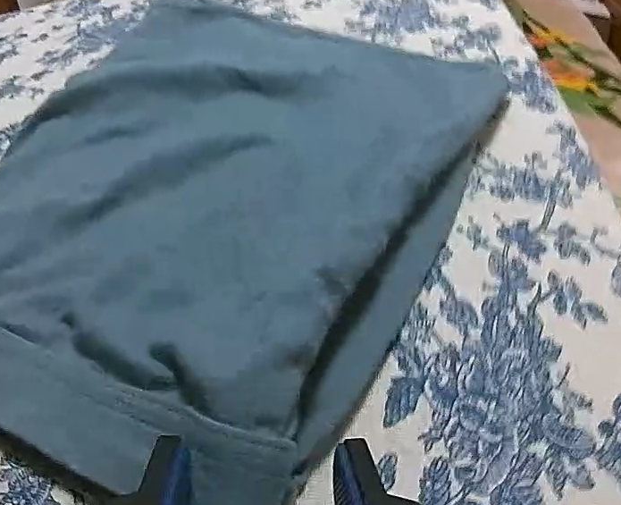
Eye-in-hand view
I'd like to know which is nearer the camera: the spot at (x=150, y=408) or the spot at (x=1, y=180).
spot at (x=150, y=408)
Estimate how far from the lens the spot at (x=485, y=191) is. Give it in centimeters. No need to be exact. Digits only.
24
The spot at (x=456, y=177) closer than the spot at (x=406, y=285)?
Nope.
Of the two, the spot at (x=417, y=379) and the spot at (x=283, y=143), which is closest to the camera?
spot at (x=417, y=379)
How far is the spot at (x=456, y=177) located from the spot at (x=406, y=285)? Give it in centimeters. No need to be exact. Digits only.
7
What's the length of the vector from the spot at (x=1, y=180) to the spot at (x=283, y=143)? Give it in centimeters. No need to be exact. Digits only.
14
